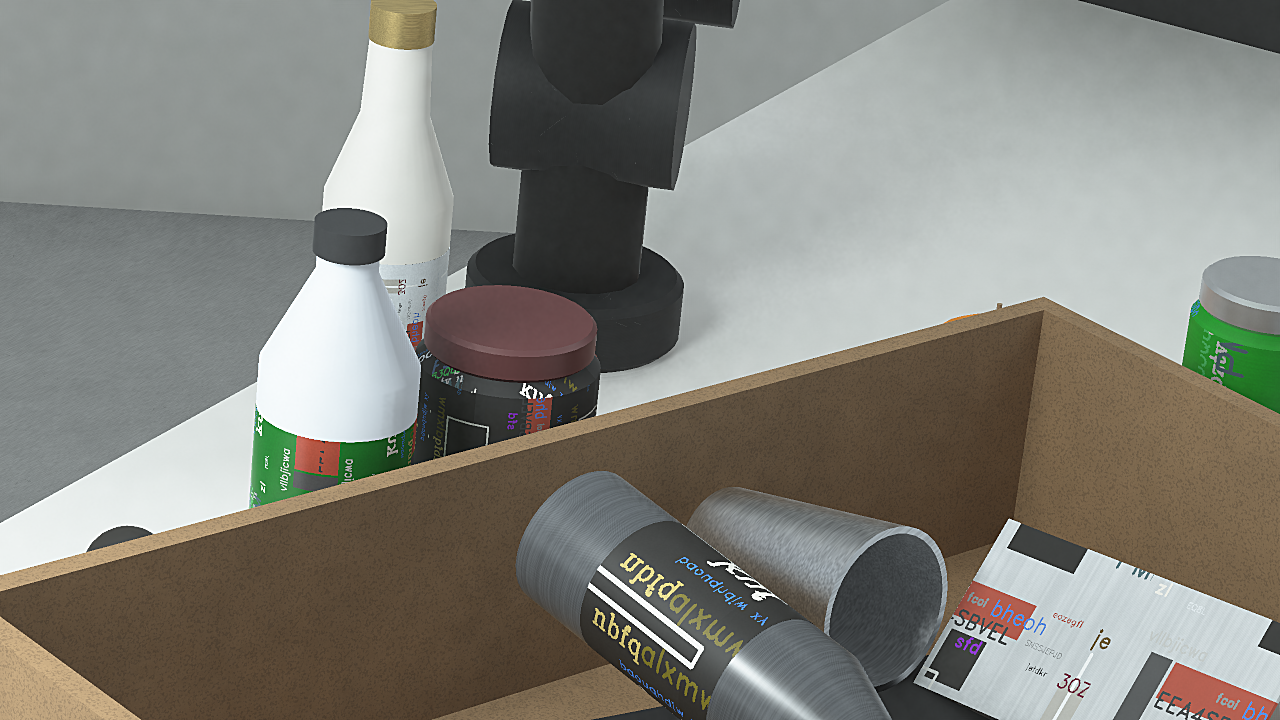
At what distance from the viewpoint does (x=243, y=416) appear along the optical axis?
82.26 inches

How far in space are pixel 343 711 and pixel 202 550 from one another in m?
0.12

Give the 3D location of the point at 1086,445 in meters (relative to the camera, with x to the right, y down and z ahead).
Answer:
(0.205, 0.039, 1.991)

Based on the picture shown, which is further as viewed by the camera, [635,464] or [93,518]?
[93,518]

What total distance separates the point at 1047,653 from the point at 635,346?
45.8cm

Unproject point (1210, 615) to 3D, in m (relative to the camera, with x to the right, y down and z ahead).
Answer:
(0.228, 0.102, 1.732)

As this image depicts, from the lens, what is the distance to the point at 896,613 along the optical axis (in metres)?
1.82

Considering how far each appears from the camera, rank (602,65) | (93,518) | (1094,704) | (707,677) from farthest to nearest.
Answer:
(602,65) > (93,518) > (1094,704) > (707,677)

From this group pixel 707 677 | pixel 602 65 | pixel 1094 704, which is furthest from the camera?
pixel 602 65

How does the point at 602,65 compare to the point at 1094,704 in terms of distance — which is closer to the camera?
the point at 1094,704

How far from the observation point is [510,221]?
439.7 centimetres

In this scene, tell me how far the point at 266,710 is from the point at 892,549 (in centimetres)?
26.9

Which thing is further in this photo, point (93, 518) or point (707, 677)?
point (93, 518)

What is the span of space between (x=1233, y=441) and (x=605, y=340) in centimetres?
37.5

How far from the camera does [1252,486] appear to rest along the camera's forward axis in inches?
75.49

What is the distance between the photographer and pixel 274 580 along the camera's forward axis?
1734 millimetres

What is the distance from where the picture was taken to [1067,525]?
2.01m

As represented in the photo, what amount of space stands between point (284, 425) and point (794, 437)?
24.9cm

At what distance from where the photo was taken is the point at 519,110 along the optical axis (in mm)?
2133

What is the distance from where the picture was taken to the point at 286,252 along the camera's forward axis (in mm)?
4298

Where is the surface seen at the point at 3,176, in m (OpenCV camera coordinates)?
(-0.636, -0.183, 4.336)

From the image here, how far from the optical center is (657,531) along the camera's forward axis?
66.06 inches

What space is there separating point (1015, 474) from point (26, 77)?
2423 mm
